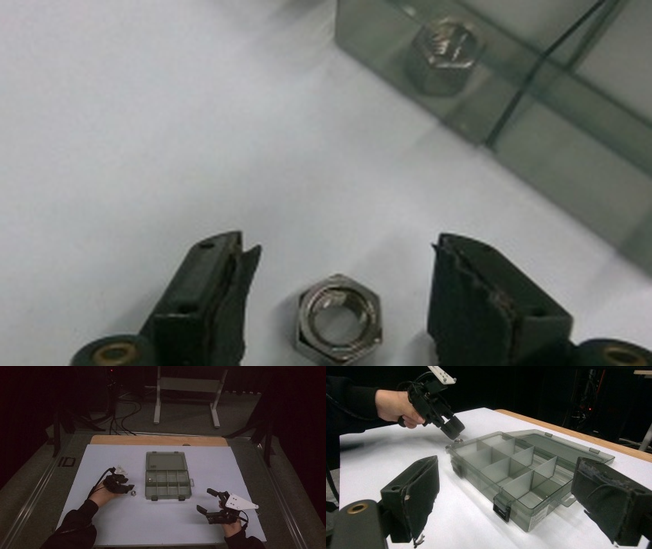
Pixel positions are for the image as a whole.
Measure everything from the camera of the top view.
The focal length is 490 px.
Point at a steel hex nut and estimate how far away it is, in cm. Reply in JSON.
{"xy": [336, 319], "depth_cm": 13.0}
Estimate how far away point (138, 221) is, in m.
0.14
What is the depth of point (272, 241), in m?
0.14
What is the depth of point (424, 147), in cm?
15.2
